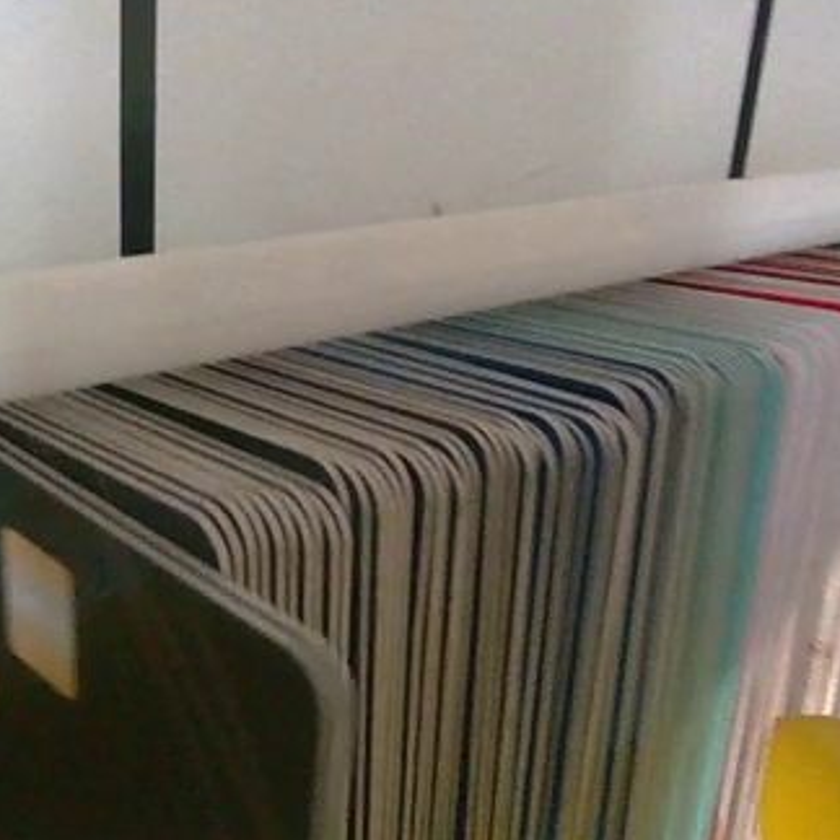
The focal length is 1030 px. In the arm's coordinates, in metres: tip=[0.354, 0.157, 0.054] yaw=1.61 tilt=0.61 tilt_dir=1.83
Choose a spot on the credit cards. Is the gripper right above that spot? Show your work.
Credit cards: at (587, 543)
Going straight down, the gripper lands at: (345, 777)
Error right in the picture ~ 0.010 m
Error up in the picture ~ 0.028 m
Picture right, in the arm's axes = (cos(yaw), sin(yaw)) = (cos(1.61), sin(1.61)) = (-0.039, 0.999)
Picture up, in the arm's axes = (-sin(yaw), cos(yaw)) = (-0.999, -0.039)
Move = error right * picture right + error up * picture up = 0.010 * (-0.039, 0.999) + 0.028 * (-0.999, -0.039) = (-0.028, 0.009) m
Target = tip + move = (0.354, 0.157) + (-0.028, 0.009) = (0.326, 0.166) m
Length of the move = sqrt((-0.028)**2 + 0.009**2) = 0.029 m
Lined up (within 0.02 m)? 0.029 >= 0.02, so no
